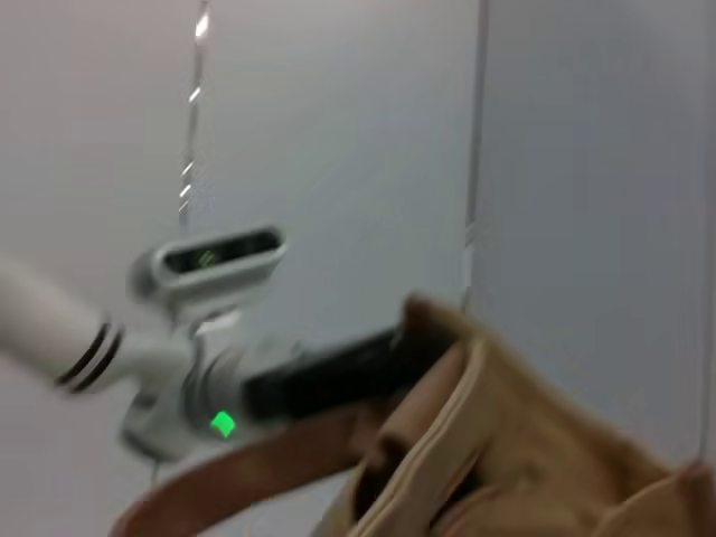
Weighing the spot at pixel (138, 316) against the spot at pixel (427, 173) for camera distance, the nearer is the spot at pixel (138, 316).
